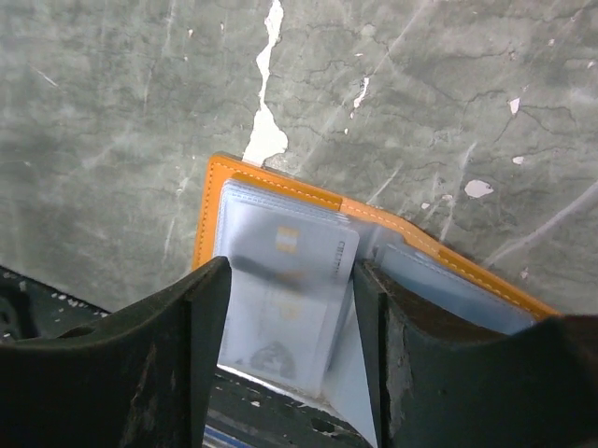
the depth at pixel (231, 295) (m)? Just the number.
0.165
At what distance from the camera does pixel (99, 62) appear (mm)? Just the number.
152
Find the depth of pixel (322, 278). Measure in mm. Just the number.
149
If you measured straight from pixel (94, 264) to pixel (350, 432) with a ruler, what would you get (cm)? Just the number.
16.9
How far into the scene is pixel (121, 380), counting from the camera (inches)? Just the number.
2.5
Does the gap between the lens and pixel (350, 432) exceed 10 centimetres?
Yes.
